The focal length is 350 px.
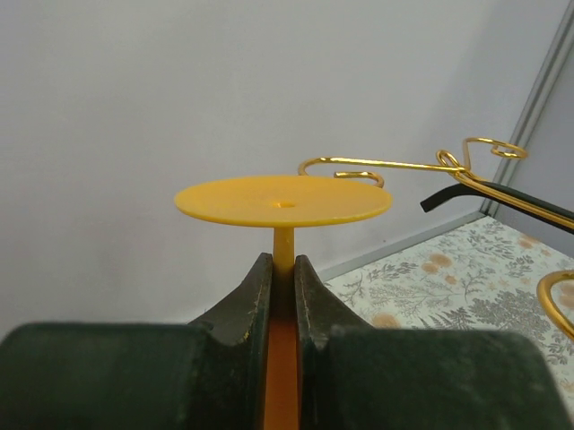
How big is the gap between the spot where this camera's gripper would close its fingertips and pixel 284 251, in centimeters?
2.7

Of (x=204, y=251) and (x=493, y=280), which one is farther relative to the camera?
(x=493, y=280)

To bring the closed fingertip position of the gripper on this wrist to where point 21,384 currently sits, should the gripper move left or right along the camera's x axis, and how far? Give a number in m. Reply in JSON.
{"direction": "left", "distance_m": 0.020}

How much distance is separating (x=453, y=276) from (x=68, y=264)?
56.6cm

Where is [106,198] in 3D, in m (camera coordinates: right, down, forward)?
(-0.175, -0.020, 0.332)

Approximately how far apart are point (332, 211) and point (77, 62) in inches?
10.53

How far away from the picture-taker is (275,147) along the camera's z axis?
0.42 metres

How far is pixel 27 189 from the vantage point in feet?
0.95

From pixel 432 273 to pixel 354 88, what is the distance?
1.138 ft

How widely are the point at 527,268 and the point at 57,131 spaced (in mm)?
744

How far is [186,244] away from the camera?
41.2 centimetres

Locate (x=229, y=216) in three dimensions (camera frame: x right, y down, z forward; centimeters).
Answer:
(-1.8, -0.1, 10.4)

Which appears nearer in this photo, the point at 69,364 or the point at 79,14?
the point at 69,364

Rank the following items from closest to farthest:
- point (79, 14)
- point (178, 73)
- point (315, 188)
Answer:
point (315, 188)
point (79, 14)
point (178, 73)

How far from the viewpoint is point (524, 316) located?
52.8cm

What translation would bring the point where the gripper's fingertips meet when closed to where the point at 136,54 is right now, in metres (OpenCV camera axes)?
(-0.124, -0.157, 0.140)

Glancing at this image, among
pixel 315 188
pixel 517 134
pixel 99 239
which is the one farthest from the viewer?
pixel 517 134

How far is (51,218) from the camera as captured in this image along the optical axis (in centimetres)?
31.3

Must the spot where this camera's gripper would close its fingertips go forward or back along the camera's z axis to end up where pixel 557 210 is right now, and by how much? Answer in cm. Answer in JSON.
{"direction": "forward", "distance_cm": 6.1}

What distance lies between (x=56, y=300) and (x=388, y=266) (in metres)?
0.48

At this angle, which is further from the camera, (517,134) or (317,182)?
(517,134)

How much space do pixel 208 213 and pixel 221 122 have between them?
0.28 metres

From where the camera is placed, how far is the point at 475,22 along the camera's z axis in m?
0.51

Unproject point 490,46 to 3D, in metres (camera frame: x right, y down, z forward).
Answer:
(0.327, -0.283, 0.561)

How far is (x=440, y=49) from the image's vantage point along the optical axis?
0.50 metres

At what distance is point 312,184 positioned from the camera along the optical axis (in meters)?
0.14

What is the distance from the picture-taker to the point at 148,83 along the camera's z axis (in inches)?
12.00
